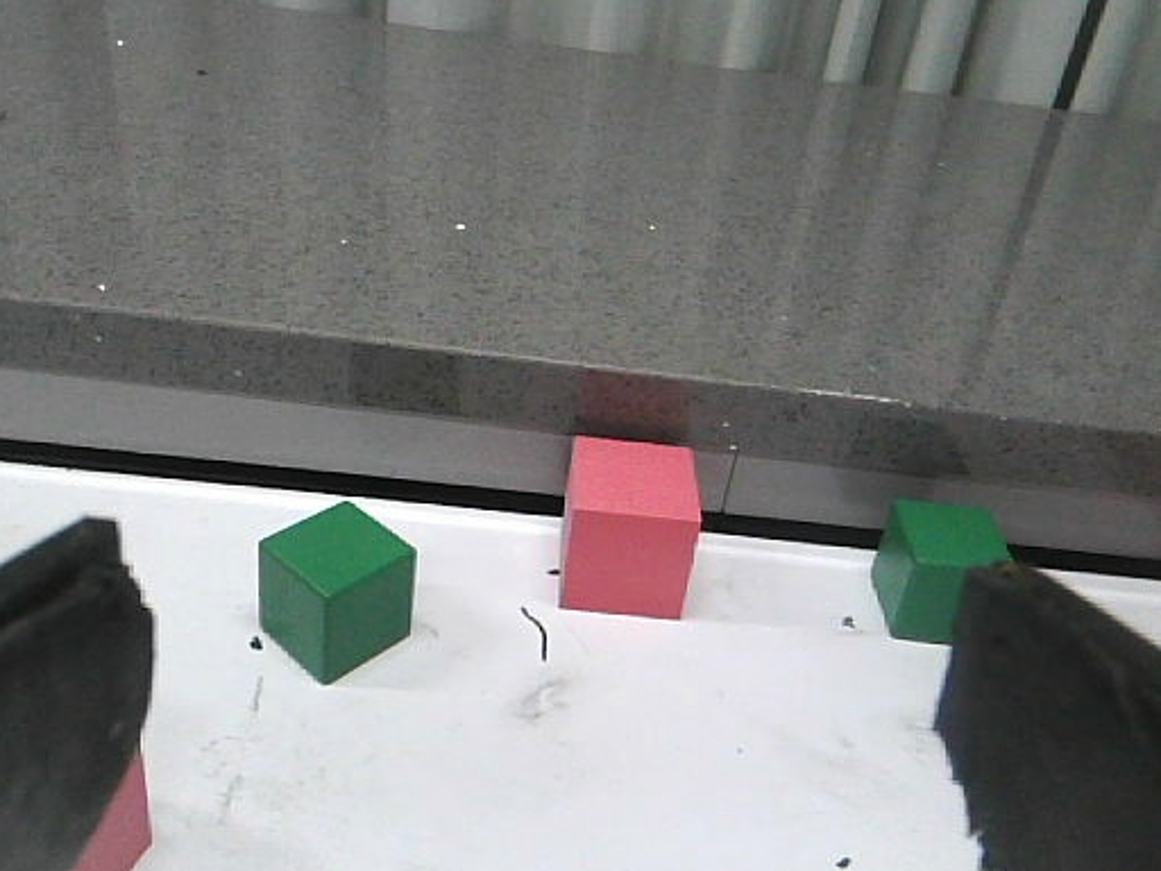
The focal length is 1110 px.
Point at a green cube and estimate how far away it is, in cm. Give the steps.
Pixel: (336, 574)
Edge pixels: (263, 627), (413, 552)
Size in pixels = sqrt((413 - 263)^2 + (627 - 552)^2) = 168 px
Actual size: about 7.5 cm
Distance = focal length * actual size / size in pixels = 1110 * 7.5 / 168 = 49.6 cm
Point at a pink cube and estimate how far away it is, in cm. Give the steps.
Pixel: (633, 506)
Edge pixels: (623, 611), (640, 442)
Size in pixels = sqrt((640 - 623)^2 + (611 - 442)^2) = 170 px
Actual size: about 8.1 cm
Distance = focal length * actual size / size in pixels = 1110 * 8.1 / 170 = 52.9 cm
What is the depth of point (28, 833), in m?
0.080
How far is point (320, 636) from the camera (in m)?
0.457
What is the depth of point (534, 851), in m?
0.412
